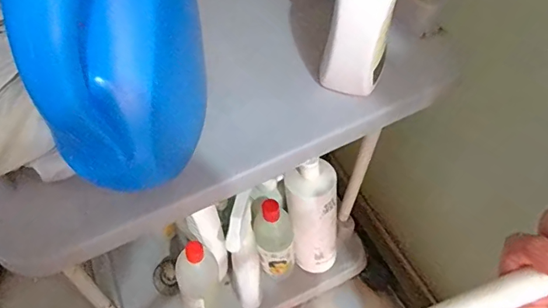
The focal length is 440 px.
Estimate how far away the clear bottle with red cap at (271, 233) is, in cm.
69.7
